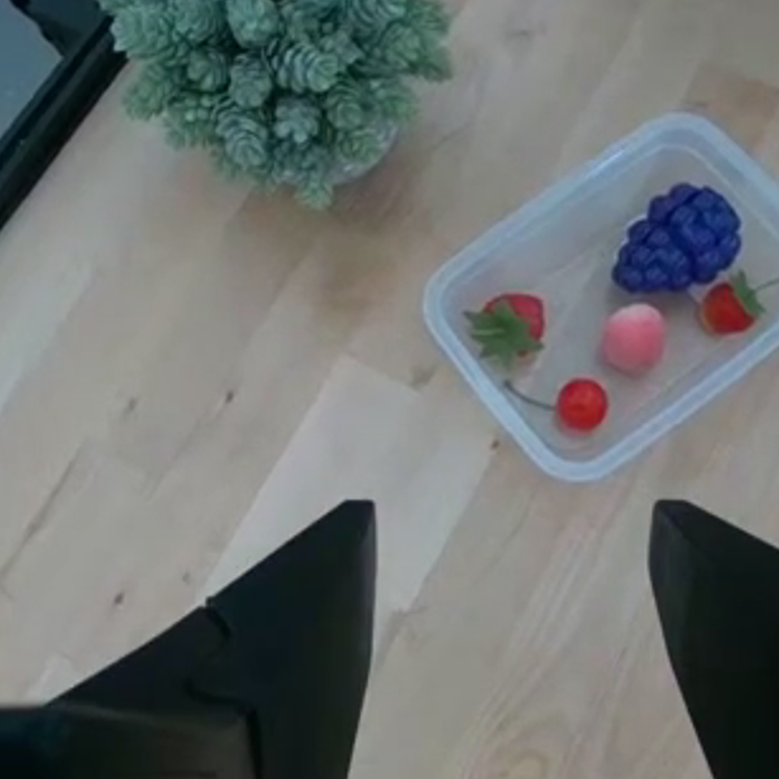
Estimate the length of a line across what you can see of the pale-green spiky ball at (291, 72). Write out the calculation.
Real size: about 14.0 cm
Opposite edges: (140, 72), (450, 72)
Size in pixels = 450 - 140 = 310 px
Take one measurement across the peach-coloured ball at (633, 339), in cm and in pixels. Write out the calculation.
Real size: about 3.5 cm
Opposite edges: (633, 305), (633, 374)
Size in pixels = 374 - 305 = 69 px
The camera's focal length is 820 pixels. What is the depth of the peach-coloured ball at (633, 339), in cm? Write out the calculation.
Distance = focal length * real size / size in pixels = 820 * 3.5 / 69 = 41.6 cm
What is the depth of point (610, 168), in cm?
39.8
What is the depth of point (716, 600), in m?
0.085
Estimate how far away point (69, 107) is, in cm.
46.3
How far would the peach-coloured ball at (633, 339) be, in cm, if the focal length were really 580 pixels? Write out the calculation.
Distance = focal length * real size / size in pixels = 580 * 3.5 / 69 = 29.4 cm
